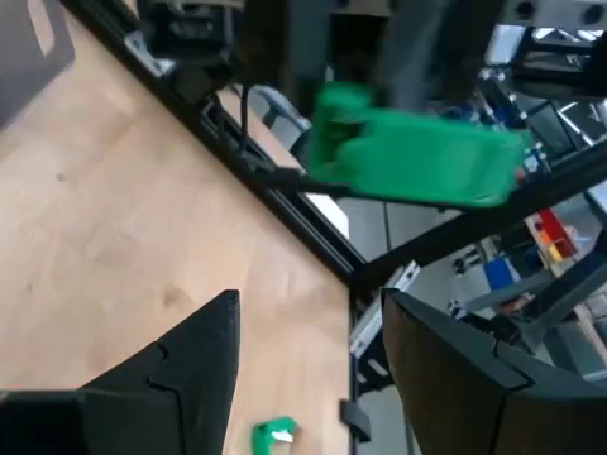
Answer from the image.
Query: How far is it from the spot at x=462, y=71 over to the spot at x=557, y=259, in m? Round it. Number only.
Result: 4.28
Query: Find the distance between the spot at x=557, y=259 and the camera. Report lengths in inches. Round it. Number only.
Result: 150
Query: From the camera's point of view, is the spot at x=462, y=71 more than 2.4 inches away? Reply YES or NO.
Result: YES.
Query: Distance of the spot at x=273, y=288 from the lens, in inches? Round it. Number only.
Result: 18
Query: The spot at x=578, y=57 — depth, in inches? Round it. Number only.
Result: 6
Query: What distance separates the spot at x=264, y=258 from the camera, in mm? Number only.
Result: 474
